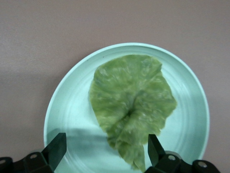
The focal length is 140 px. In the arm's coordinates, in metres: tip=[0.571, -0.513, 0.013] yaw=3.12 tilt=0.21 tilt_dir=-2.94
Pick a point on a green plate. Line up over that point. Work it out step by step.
Green plate: pixel (72, 108)
Going straight down, the gripper lands at: (106, 137)
Error right in the image ≈ -0.040 m
Error up in the image ≈ 0.039 m
Image right, in the arm's axes = (cos(yaw), sin(yaw)) = (cos(3.12), sin(3.12)) = (-1.000, 0.022)
Image up, in the arm's axes = (-sin(yaw), cos(yaw)) = (-0.022, -1.000)
Move = error right · image right + error up · image up = -0.040 · (-1.000, 0.022) + 0.039 · (-0.022, -1.000) = (0.039, -0.040) m
Goal = tip + move = (0.571, -0.513) + (0.039, -0.040) = (0.610, -0.553) m
Distance to move = √(0.039² + (-0.040)²) = 0.056 m
Lined up to begin with (within 0.02 m)? 0.056 ≥ 0.02, so no
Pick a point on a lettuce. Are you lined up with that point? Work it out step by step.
Lettuce: pixel (132, 104)
Going straight down, the gripper lands at: (106, 137)
Error right in the image ≈ 0.035 m
Error up in the image ≈ 0.041 m
Image right, in the arm's axes = (cos(yaw), sin(yaw)) = (cos(3.12), sin(3.12)) = (-1.000, 0.022)
Image up, in the arm's axes = (-sin(yaw), cos(yaw)) = (-0.022, -1.000)
Move = error right · image right + error up · image up = 0.035 · (-1.000, 0.022) + 0.041 · (-0.022, -1.000) = (-0.036, -0.040) m
Goal = tip + move = (0.571, -0.513) + (-0.036, -0.040) = (0.535, -0.553) m
Distance to move = √((-0.036)² + (-0.040)²) = 0.054 m
Lined up (within 0.02 m)? 0.054 ≥ 0.02, so no
